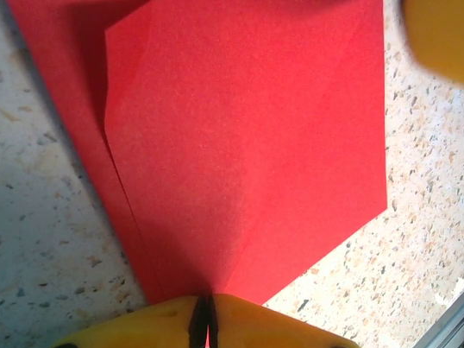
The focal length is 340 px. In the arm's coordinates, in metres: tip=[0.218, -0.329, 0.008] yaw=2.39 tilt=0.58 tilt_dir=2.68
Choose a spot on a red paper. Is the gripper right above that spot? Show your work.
Red paper: at (234, 152)
Where the gripper would land: (202, 309)
Error right in the picture ≈ 0.007 m
Error up in the picture ≈ 0.044 m
Picture right, in the arm's axes = (cos(yaw), sin(yaw)) = (cos(2.39), sin(2.39)) = (-0.731, 0.683)
Picture up, in the arm's axes = (-sin(yaw), cos(yaw)) = (-0.683, -0.731)
Move = error right × picture right + error up × picture up = 0.007 × (-0.731, 0.683) + 0.044 × (-0.683, -0.731) = (-0.035, -0.027) m
New position = tip + move = (0.218, -0.329) + (-0.035, -0.027) = (0.183, -0.356) m
Distance to move = √((-0.035)² + (-0.027)²) = 0.044 m
Lined up (within 0.02 m)? 0.044 ≥ 0.02, so no
